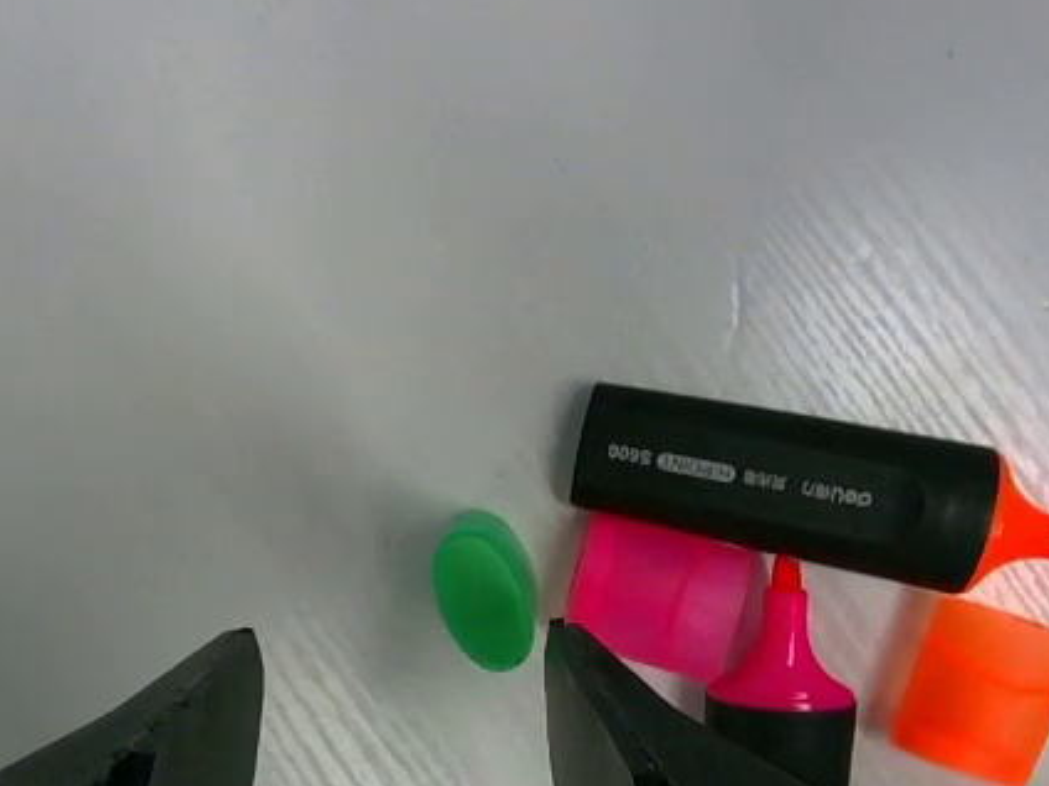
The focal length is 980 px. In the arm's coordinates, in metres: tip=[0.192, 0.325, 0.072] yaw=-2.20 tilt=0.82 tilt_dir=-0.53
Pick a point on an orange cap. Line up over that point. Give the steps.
Orange cap: pixel (993, 676)
Where the gripper would land: (431, 607)
Offset right in the picture ≈ 0.103 m
Offset up in the picture ≈ -0.013 m
Picture right, in the arm's axes = (cos(yaw), sin(yaw)) = (cos(-2.20), sin(-2.20)) = (-0.589, -0.808)
Picture up, in the arm's axes = (-sin(yaw), cos(yaw)) = (0.808, -0.589)
Move = offset right × picture right + offset up × picture up = 0.103 × (-0.589, -0.808) + (-0.013) × (0.808, -0.589) = (-0.071, -0.076) m
Goal = tip + move = (0.192, 0.325) + (-0.071, -0.076) = (0.121, 0.249) m
Distance to move = √((-0.071)² + (-0.076)²) = 0.104 m
Lined up to begin with (within 0.02 m)? 0.104 ≥ 0.02, so no
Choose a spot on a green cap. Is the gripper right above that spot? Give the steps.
Green cap: pixel (483, 574)
Where the gripper would land: (431, 607)
Offset right in the picture ≈ 0.010 m
Offset up in the picture ≈ 0.006 m
Picture right, in the arm's axes = (cos(yaw), sin(yaw)) = (cos(-2.20), sin(-2.20)) = (-0.589, -0.808)
Picture up, in the arm's axes = (-sin(yaw), cos(yaw)) = (0.808, -0.589)
Move = offset right × picture right + offset up × picture up = 0.010 × (-0.589, -0.808) + 0.006 × (0.808, -0.589) = (-0.001, -0.012) m
Goal = tip + move = (0.192, 0.325) + (-0.001, -0.012) = (0.191, 0.313) m
Distance to move = √((-0.001)² + (-0.012)²) = 0.012 m
Lined up (within 0.02 m)? 0.012 < 0.02, so yes
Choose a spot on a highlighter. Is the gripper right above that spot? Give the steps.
Highlighter: pixel (929, 512)
Where the gripper would land: (431, 607)
Offset right in the picture ≈ 0.089 m
Offset up in the picture ≈ 0.018 m
Picture right, in the arm's axes = (cos(yaw), sin(yaw)) = (cos(-2.20), sin(-2.20)) = (-0.589, -0.808)
Picture up, in the arm's axes = (-sin(yaw), cos(yaw)) = (0.808, -0.589)
Move = offset right × picture right + offset up × picture up = 0.089 × (-0.589, -0.808) + 0.018 × (0.808, -0.589) = (-0.038, -0.083) m
Goal = tip + move = (0.192, 0.325) + (-0.038, -0.083) = (0.154, 0.242) m
Distance to move = √((-0.038)² + (-0.083)²) = 0.091 m
Lined up (within 0.02 m)? 0.091 ≥ 0.02, so no
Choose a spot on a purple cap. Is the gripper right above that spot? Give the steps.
Purple cap: pixel (664, 594)
Where the gripper would land: (431, 607)
Offset right in the picture ≈ 0.044 m
Offset up in the picture ≈ 0.002 m
Picture right, in the arm's axes = (cos(yaw), sin(yaw)) = (cos(-2.20), sin(-2.20)) = (-0.589, -0.808)
Picture up, in the arm's axes = (-sin(yaw), cos(yaw)) = (0.808, -0.589)
Move = offset right × picture right + offset up × picture up = 0.044 × (-0.589, -0.808) + 0.002 × (0.808, -0.589) = (-0.024, -0.037) m
Goal = tip + move = (0.192, 0.325) + (-0.024, -0.037) = (0.168, 0.288) m
Distance to move = √((-0.024)² + (-0.037)²) = 0.044 m
Lined up (within 0.02 m)? 0.044 ≥ 0.02, so no
